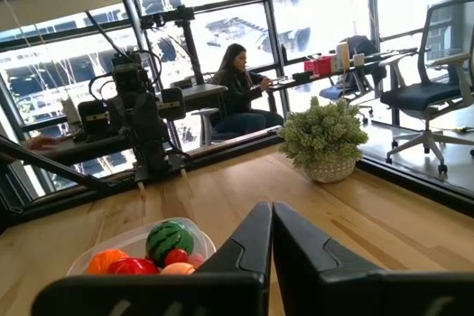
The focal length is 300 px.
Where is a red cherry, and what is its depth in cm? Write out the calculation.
Pixel: (177, 255)
Endpoints: (165, 258), (187, 254)
Size in the image = sqrt((187 - 165)^2 + (258 - 254)^2) = 22 px
Real size: about 2.6 cm
Distance from the camera = focal length * real size / size in the image = 300 * 2.6 / 22 = 35.5 cm
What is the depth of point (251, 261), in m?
0.064
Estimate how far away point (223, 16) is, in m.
3.326
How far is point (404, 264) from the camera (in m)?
0.330
